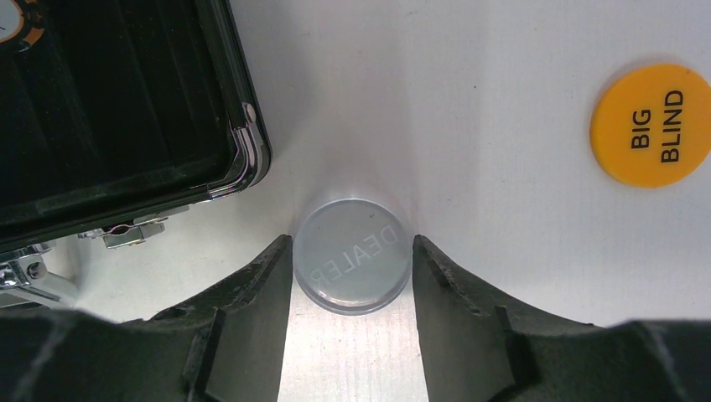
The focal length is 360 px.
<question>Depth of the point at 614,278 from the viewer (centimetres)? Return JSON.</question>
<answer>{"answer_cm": 15.6}</answer>
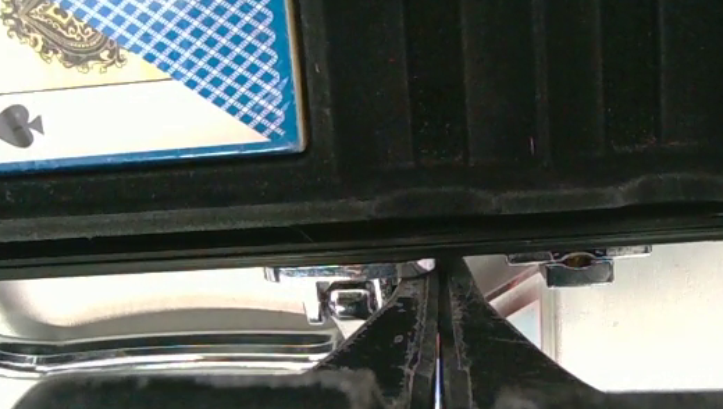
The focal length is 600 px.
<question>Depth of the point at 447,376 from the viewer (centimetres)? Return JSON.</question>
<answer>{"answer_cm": 7.6}</answer>
